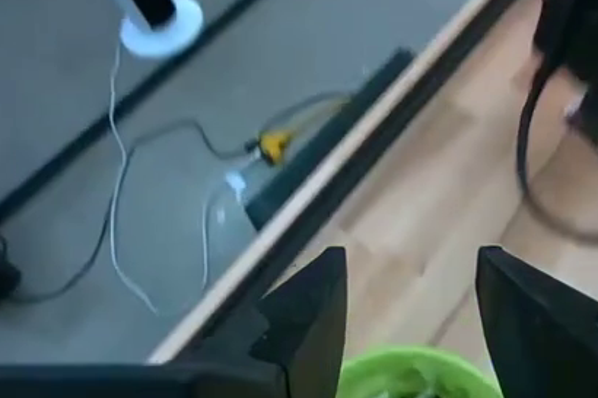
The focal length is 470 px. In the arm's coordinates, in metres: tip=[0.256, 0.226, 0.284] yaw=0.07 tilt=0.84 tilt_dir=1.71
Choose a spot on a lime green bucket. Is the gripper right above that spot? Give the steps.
Lime green bucket: at (397, 371)
Where the gripper would land: (416, 372)
Error right in the image ≈ -0.013 m
Error up in the image ≈ 0.003 m
Image right, in the arm's axes = (cos(yaw), sin(yaw)) = (cos(0.07), sin(0.07)) = (0.998, 0.070)
Image up, in the arm's axes = (-sin(yaw), cos(yaw)) = (-0.070, 0.998)
Move = error right × image right + error up × image up = -0.013 × (0.998, 0.070) + 0.003 × (-0.070, 0.998) = (-0.013, 0.002) m
New position = tip + move = (0.256, 0.226) + (-0.013, 0.002) = (0.243, 0.228) m
Distance to move = √((-0.013)² + 0.002²) = 0.013 m
Lined up (within 0.02 m)? 0.013 < 0.02, so yes
